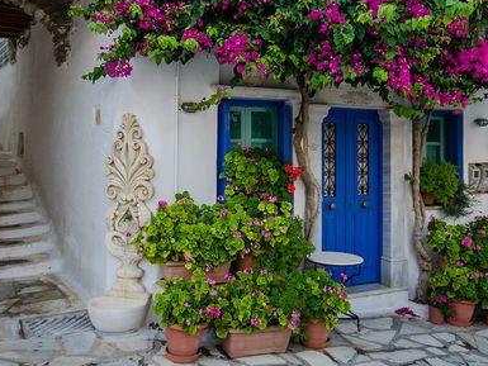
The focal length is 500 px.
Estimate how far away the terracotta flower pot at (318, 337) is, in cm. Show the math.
Edge pixels: (316, 322), (316, 350)
Real size ≈ 26.2 cm
Apparent size = 350 - 322 = 28 px
Distance from the camera = focal length × real size / apparent size = 500 × 26.2 / 28 = 467.9 cm
